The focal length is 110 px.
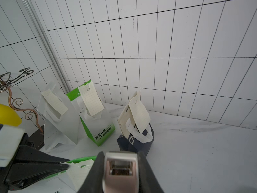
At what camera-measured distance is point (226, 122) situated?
55.2cm

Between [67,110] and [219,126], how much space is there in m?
0.749

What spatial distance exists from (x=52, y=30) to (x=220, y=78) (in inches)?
34.46

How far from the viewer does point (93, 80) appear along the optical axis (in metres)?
0.716

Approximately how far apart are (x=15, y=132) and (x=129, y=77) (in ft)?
1.723

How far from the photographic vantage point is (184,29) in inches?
16.02

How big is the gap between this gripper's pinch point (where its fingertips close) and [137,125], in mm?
282

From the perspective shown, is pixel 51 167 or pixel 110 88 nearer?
pixel 51 167

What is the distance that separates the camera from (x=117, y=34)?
1.629 ft

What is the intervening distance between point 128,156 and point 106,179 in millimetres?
18

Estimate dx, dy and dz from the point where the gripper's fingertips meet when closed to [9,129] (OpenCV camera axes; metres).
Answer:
(-0.127, -0.017, 0.016)

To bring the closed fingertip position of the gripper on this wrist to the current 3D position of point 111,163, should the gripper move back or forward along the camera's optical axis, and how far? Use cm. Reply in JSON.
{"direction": "back", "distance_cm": 2.3}

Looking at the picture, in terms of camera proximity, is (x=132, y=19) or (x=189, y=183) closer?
(x=189, y=183)

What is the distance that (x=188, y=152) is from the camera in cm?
45.9

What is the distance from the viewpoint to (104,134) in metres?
0.515

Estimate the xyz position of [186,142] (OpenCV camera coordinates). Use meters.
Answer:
(0.251, 0.189, 0.490)

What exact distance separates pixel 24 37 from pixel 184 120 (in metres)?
0.971

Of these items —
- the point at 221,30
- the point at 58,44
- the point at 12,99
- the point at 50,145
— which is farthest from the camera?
the point at 58,44

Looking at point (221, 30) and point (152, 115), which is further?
point (152, 115)

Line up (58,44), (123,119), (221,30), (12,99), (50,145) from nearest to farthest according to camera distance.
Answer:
(123,119), (221,30), (50,145), (12,99), (58,44)

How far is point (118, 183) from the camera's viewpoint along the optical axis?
61mm

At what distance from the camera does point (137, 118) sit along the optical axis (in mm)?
370

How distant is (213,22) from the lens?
0.374 metres

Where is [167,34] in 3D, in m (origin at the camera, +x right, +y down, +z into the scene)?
(0.150, -0.226, 0.434)

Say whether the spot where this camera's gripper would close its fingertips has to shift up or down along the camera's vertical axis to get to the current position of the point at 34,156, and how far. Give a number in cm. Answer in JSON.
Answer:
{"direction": "down", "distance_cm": 4.0}

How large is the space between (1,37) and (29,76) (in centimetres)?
20.4

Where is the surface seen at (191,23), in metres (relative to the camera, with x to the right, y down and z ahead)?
(0.218, -0.237, 0.392)
